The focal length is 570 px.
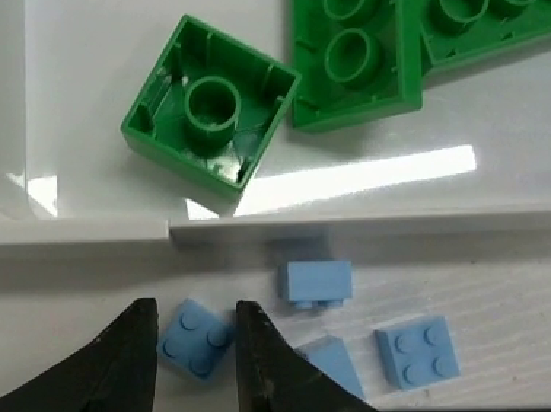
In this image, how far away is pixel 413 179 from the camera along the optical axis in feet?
0.527

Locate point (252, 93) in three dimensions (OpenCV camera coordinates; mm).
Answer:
(-6, -28, 144)

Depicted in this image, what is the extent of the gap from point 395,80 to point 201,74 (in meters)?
0.047

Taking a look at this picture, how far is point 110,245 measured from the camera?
0.403ft

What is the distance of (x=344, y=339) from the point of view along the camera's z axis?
15.5cm

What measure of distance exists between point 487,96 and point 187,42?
0.086 metres

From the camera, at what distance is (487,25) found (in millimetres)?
162

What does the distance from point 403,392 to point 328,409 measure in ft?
0.274

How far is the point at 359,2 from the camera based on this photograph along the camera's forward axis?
0.469ft

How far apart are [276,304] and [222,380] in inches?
0.98

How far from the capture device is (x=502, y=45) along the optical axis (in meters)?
0.155

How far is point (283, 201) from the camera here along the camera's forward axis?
156mm

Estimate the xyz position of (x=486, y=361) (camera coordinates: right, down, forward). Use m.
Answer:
(0.058, 0.043, 0.158)

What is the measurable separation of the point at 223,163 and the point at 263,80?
22 millimetres

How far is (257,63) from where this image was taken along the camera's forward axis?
0.447ft

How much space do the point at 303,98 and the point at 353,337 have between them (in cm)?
6.5

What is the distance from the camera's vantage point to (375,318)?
0.513 feet

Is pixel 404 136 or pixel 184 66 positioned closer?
pixel 184 66

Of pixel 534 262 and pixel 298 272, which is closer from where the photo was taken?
pixel 298 272

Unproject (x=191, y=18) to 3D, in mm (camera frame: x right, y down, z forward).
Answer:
(-20, -43, 134)

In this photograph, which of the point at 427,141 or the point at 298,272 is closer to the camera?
the point at 298,272
